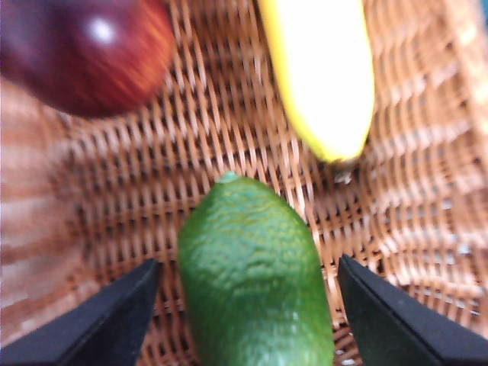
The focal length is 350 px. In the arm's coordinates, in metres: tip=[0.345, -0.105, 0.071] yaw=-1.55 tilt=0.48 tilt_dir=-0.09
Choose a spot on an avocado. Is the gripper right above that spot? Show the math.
Avocado: pixel (252, 283)
Going straight down, the gripper lands at: (252, 266)
Error right in the image ≈ -0.001 m
Error up in the image ≈ -0.003 m
Image right, in the arm's axes = (cos(yaw), sin(yaw)) = (cos(-1.55), sin(-1.55)) = (0.021, -1.000)
Image up, in the arm's axes = (-sin(yaw), cos(yaw)) = (1.000, 0.021)
Move = error right × image right + error up × image up = -0.001 × (0.021, -1.000) + (-0.003) × (1.000, 0.021) = (-0.003, 0.001) m
Goal = tip + move = (0.345, -0.105) + (-0.003, 0.001) = (0.342, -0.104) m
Length of the move = √((-0.003)² + 0.001²) = 0.003 m
Lined up (within 0.02 m)? 0.003 < 0.02, so yes
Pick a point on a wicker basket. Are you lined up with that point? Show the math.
Wicker basket: pixel (427, 191)
Going straight down, the gripper lands at: (252, 266)
Error right in the image ≈ 0.070 m
Error up in the image ≈ 0.027 m
Image right, in the arm's axes = (cos(yaw), sin(yaw)) = (cos(-1.55), sin(-1.55)) = (0.021, -1.000)
Image up, in the arm's axes = (-sin(yaw), cos(yaw)) = (1.000, 0.021)
Move = error right × image right + error up × image up = 0.070 × (0.021, -1.000) + 0.027 × (1.000, 0.021) = (0.028, -0.069) m
Goal = tip + move = (0.345, -0.105) + (0.028, -0.069) = (0.373, -0.174) m
Length of the move = √(0.028² + (-0.069)²) = 0.074 m
Lined up (within 0.02 m)? 0.074 ≥ 0.02, so no
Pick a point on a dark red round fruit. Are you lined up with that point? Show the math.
Dark red round fruit: pixel (85, 53)
Going straight down, the gripper lands at: (252, 266)
Error right in the image ≈ -0.053 m
Error up in the image ≈ 0.068 m
Image right, in the arm's axes = (cos(yaw), sin(yaw)) = (cos(-1.55), sin(-1.55)) = (0.021, -1.000)
Image up, in the arm's axes = (-sin(yaw), cos(yaw)) = (1.000, 0.021)
Move = error right × image right + error up × image up = -0.053 × (0.021, -1.000) + 0.068 × (1.000, 0.021) = (0.067, 0.054) m
Goal = tip + move = (0.345, -0.105) + (0.067, 0.054) = (0.412, -0.051) m
Length of the move = √(0.067² + 0.054²) = 0.086 m
Lined up (within 0.02 m)? 0.086 ≥ 0.02, so no
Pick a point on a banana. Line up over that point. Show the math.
Banana: pixel (320, 69)
Going straight down, the gripper lands at: (252, 266)
Error right in the image ≈ 0.027 m
Error up in the image ≈ 0.073 m
Image right, in the arm's axes = (cos(yaw), sin(yaw)) = (cos(-1.55), sin(-1.55)) = (0.021, -1.000)
Image up, in the arm's axes = (-sin(yaw), cos(yaw)) = (1.000, 0.021)
Move = error right × image right + error up × image up = 0.027 × (0.021, -1.000) + 0.073 × (1.000, 0.021) = (0.074, -0.025) m
Goal = tip + move = (0.345, -0.105) + (0.074, -0.025) = (0.419, -0.130) m
Length of the move = √(0.074² + (-0.025)²) = 0.078 m
Lined up before moving (within 0.02 m)? 0.078 ≥ 0.02, so no
